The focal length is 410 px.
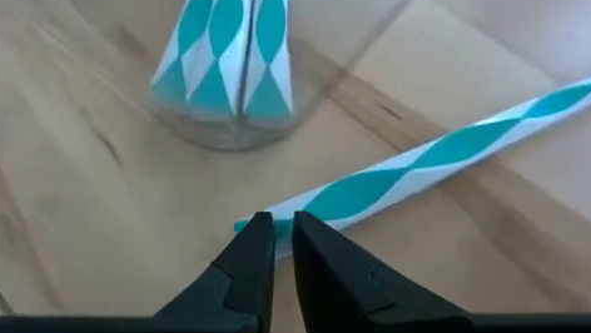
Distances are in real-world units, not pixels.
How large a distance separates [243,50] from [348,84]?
0.039 meters

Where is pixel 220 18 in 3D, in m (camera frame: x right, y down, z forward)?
(-0.024, -0.047, 0.126)

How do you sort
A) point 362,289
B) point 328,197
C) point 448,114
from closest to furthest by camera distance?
point 362,289, point 328,197, point 448,114

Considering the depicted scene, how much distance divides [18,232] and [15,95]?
0.054 meters

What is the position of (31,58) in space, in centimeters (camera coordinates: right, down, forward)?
(-10.4, -4.3, 14.9)

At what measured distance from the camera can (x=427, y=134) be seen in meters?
0.134

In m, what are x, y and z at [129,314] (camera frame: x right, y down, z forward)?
(-0.049, 0.044, 0.116)

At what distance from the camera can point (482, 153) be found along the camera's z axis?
121 mm

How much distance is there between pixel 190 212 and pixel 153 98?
0.045m

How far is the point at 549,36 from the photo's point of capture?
146 mm

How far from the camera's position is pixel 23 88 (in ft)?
0.474

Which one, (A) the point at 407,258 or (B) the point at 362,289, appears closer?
(B) the point at 362,289

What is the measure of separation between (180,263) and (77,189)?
45 mm

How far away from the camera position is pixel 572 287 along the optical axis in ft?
0.387

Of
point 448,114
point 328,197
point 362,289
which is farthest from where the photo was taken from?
point 448,114

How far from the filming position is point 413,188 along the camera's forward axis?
12.0 cm

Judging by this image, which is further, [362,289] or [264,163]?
[264,163]

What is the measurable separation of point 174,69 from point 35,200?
65 mm

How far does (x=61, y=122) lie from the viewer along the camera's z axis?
0.456 feet

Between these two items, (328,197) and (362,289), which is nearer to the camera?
(362,289)

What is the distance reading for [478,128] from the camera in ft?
0.397

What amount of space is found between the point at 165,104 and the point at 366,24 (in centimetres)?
7.8

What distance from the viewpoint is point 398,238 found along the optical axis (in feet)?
0.403
